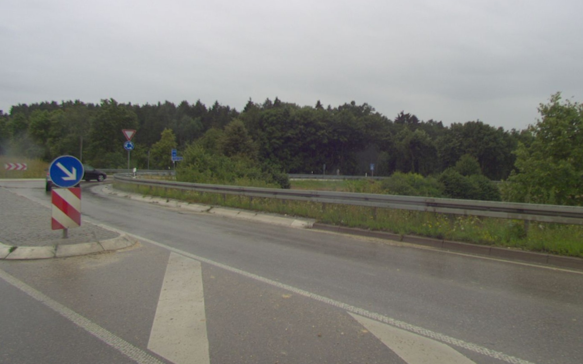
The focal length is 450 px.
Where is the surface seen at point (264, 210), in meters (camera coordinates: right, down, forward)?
(-0.89, 0.94, 15.25)

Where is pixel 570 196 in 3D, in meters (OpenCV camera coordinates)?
(7.58, 0.40, 11.67)

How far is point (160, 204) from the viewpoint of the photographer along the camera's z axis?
20561mm

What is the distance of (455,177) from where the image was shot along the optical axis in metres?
63.3

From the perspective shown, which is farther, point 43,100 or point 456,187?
point 456,187

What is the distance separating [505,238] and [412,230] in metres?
2.05

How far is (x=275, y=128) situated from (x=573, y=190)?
6843 centimetres

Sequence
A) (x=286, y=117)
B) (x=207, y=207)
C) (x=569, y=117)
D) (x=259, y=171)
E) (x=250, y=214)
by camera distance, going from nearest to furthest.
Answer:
(x=569, y=117) → (x=250, y=214) → (x=207, y=207) → (x=259, y=171) → (x=286, y=117)

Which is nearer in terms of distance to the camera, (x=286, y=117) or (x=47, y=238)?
(x=47, y=238)

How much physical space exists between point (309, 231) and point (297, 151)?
221 ft

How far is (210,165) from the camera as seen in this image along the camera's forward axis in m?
33.3

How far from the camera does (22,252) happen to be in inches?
323

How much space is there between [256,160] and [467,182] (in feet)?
110

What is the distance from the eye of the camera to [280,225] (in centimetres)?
1288

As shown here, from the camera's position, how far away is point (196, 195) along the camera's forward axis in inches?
766

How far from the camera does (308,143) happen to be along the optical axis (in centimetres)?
7901

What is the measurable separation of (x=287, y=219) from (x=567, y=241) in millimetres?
7641

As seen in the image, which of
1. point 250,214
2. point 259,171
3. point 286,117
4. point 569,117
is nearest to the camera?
point 569,117

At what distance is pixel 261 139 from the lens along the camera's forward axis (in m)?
77.1

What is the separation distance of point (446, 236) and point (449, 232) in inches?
6.0

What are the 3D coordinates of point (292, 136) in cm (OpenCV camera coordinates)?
(21, -775, 7850)

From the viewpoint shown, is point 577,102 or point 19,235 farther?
point 577,102

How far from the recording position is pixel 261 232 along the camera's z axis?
37.1ft
